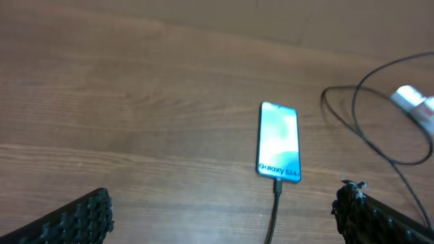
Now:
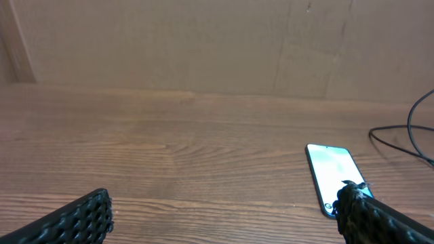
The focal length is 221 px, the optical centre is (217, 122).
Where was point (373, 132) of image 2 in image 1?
[327, 92]
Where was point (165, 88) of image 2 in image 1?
[128, 14]
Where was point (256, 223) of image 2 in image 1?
[201, 177]
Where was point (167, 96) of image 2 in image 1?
[131, 26]
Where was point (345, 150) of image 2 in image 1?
[294, 111]
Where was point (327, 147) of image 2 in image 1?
[279, 107]
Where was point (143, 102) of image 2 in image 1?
[102, 32]
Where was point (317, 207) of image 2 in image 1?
[253, 165]
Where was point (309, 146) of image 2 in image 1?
[264, 104]
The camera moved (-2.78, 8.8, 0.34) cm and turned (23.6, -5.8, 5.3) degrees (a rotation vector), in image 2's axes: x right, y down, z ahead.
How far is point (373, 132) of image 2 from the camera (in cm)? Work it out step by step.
In image 1: (327, 92)
Lens distortion: small
Without the rotation = (327, 92) rotated by (-23.6, 5.8, -5.3) degrees = (360, 173)
Parallax in y = 173 - 132 = 41 px
Pixels from centre = 173 - 122 = 51 px
Depth = (focal length * move down - pixels from centre * move ahead) / parallax = (221 * 8.8 - 51 * 0.34) / 41 = (1944.8 - 17.34) / 41 = 1927.46 / 41 = 47.0 cm
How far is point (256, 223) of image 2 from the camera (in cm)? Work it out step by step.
In image 1: (201, 177)
Lens distortion: small
Without the rotation = (201, 177) rotated by (-23.6, 5.8, -5.3) degrees = (234, 292)
Parallax in y = 292 - 223 = 69 px
Pixels from centre = 292 - 122 = 170 px
Depth = (focal length * move down - pixels from centre * move ahead) / parallax = (221 * 8.8 - 170 * 0.34) / 69 = (1944.8 - 57.8) / 69 = 1887 / 69 = 27.3 cm
